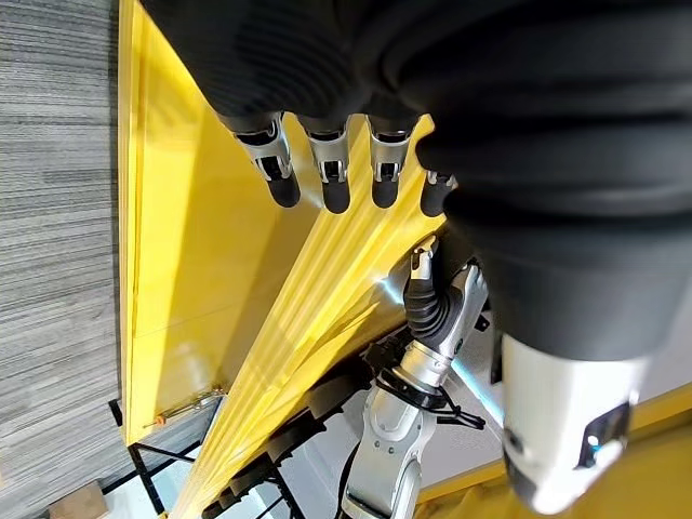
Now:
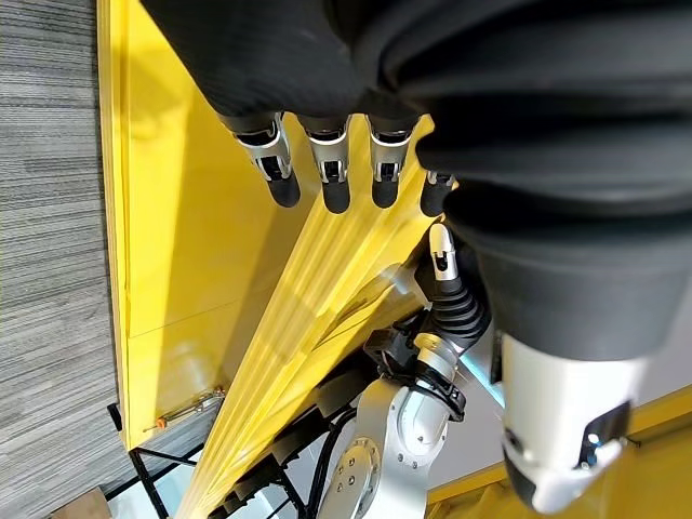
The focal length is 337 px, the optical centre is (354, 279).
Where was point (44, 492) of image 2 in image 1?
[43, 484]
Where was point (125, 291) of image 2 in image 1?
[133, 293]
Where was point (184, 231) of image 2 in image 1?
[190, 241]
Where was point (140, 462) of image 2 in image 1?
[138, 457]
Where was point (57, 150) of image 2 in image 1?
[74, 163]
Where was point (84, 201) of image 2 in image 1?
[97, 209]
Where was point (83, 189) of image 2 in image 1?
[96, 198]
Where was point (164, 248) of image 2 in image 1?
[171, 256]
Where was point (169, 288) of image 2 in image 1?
[174, 292]
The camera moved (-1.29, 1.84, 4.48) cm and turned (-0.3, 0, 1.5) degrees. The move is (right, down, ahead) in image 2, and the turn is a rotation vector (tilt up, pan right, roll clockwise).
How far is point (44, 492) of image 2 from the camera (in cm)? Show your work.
In image 1: (43, 484)
Lens distortion: small
Corrected for the turn = (43, 484) rotated by (0.3, 0, -1.5) degrees = (49, 490)
Parallax in x = 49 - 44 = 5 px, too small to triangulate
Estimated depth ~ 150.2 cm
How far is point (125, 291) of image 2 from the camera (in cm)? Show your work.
In image 1: (133, 293)
Lens distortion: small
Corrected for the turn = (133, 293) rotated by (0.3, 0, -1.5) degrees = (133, 297)
Parallax in x = 133 - 125 = 8 px, too small to triangulate
Estimated depth ~ 65.7 cm
